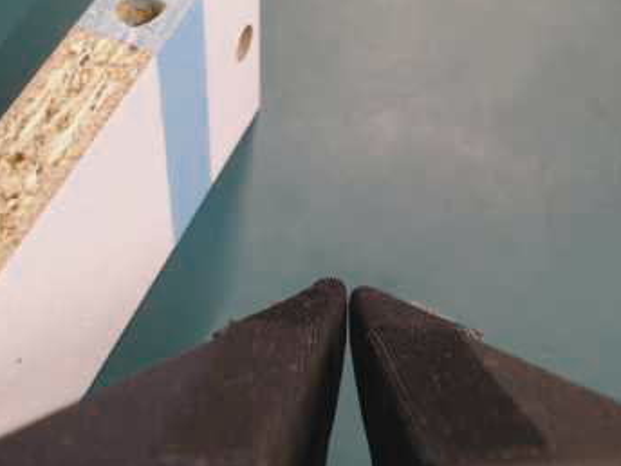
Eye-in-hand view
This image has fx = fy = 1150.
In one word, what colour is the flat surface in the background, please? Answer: Green
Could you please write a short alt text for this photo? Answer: Two dark gripper fingers point towards a white-faced particle board with a blue stripe and holes, on a greenish surface.
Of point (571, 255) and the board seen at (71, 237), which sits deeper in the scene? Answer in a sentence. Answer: Of the pair point (571, 255) and the board seen at (71, 237), the one farther out is point (571, 255).
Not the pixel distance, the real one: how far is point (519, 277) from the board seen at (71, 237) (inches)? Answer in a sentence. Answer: Point (519, 277) and the board seen at (71, 237) sit about 3.5 inches from each other.
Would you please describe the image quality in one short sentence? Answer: The image is somewhat soft and low in resolution, but the main shapes are clear.
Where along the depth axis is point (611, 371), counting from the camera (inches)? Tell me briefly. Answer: From the lens, point (611, 371) is about 8.3 inches away.
